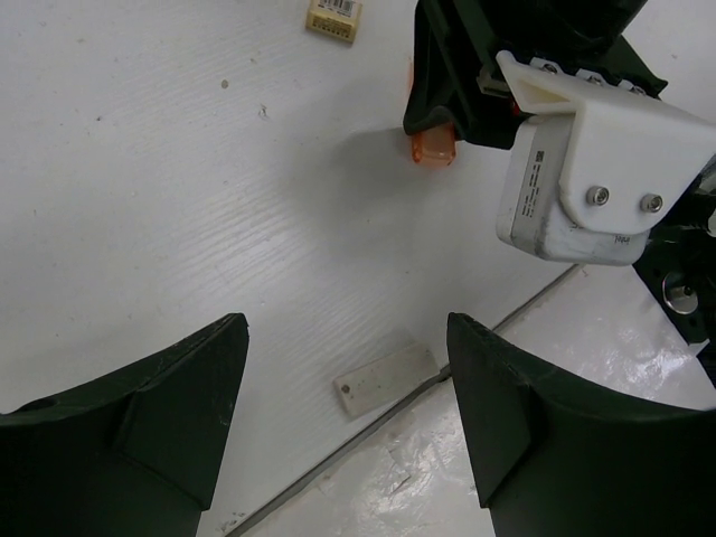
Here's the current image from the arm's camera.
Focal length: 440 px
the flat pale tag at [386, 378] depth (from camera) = 23 centimetres
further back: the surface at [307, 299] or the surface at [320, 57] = The surface at [320, 57]
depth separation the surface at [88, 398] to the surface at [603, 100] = 4 centimetres
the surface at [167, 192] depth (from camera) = 23 centimetres
